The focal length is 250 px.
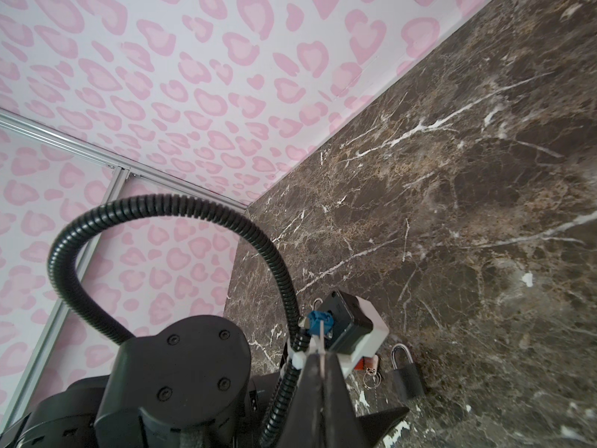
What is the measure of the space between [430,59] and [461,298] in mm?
338

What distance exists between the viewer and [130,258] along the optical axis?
81.2 cm

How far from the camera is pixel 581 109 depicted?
0.199 m

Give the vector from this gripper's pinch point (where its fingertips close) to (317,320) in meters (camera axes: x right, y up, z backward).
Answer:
(0.006, -0.012, -0.079)

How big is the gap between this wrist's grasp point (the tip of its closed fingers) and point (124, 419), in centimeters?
9.8

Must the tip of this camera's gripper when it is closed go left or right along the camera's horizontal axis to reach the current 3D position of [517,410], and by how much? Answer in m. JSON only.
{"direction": "right", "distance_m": 0.167}

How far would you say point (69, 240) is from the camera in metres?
0.113

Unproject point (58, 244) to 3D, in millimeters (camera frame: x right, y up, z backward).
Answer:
(-99, -8, -114)

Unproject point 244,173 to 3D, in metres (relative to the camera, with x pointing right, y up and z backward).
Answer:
(-0.169, 0.151, -0.825)

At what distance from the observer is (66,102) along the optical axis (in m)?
0.674

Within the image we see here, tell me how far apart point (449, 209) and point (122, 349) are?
312 millimetres

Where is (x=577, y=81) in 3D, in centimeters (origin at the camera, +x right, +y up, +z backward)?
(25.6, 12.3, -20.7)

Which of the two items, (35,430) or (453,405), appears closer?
(35,430)

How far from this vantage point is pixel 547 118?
0.717ft

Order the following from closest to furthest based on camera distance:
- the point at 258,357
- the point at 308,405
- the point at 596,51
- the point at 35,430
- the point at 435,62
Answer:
the point at 308,405 < the point at 35,430 < the point at 596,51 < the point at 435,62 < the point at 258,357

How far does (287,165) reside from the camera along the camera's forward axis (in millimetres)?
740

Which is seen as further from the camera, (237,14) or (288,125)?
(288,125)

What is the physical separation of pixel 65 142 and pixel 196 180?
34.0 cm

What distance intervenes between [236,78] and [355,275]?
1.452 ft

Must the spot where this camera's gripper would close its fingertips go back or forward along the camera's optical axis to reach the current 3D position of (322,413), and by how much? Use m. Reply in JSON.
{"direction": "back", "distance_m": 0.029}

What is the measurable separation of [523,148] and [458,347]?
195 mm

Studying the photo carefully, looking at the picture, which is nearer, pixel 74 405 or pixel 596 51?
pixel 74 405

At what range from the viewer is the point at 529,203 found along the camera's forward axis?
0.213 m

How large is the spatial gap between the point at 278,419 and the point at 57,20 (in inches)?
27.95

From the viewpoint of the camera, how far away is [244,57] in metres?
0.489

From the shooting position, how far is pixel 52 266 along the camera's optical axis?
0.117 m

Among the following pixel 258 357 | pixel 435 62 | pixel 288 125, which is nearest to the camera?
pixel 435 62
